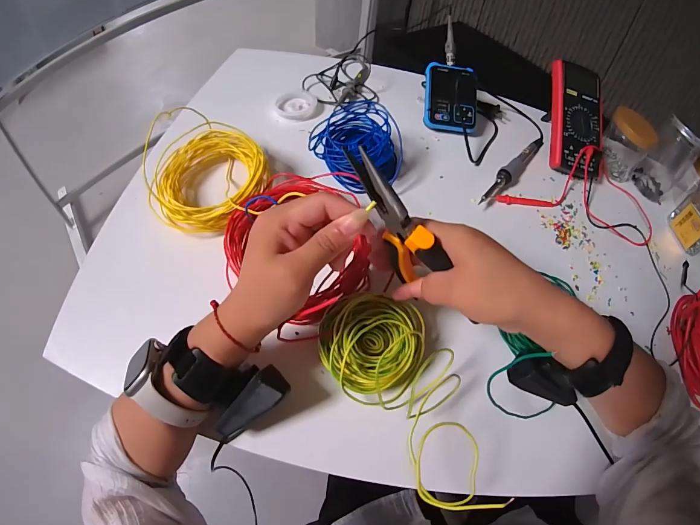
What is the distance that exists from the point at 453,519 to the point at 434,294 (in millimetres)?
474

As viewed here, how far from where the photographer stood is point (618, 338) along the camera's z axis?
21.1 centimetres

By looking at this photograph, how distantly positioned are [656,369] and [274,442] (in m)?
0.326

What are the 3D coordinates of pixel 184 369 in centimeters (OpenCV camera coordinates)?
(-11.7, 7.5, 23.5)

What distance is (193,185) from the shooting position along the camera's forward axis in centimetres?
41.8

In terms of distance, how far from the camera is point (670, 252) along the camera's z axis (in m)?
0.420

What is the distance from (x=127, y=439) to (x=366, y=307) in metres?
0.231

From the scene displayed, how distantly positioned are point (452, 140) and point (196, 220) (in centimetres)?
34.9

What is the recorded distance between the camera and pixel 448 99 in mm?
470

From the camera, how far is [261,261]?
0.741 ft

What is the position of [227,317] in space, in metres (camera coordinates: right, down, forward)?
(-0.082, 0.037, 0.238)

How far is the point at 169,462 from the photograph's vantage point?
0.242m

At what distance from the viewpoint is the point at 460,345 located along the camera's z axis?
1.115ft

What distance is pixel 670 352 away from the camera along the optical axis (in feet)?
1.107

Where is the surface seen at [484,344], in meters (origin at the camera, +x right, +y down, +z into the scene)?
(0.131, 0.081, 0.340)

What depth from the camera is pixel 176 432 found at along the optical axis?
0.789ft
